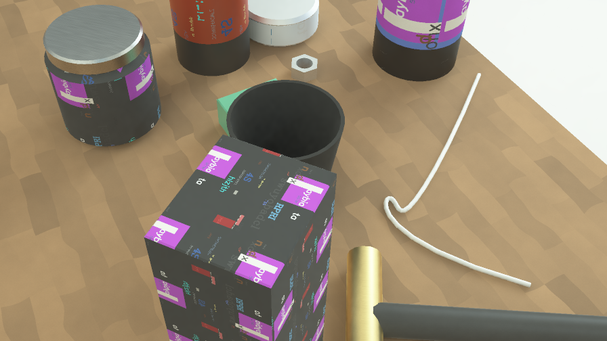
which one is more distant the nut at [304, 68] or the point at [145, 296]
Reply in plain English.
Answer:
It would be the nut at [304, 68].
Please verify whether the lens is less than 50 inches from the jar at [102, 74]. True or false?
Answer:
True
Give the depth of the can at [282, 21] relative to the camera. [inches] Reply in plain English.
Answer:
Depth: 27.7 inches.
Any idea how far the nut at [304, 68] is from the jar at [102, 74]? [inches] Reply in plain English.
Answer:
The distance is about 8.1 inches.
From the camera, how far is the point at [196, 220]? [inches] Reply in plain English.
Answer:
The depth is 13.2 inches.
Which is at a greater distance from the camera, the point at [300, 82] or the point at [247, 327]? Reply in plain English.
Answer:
That would be the point at [300, 82].
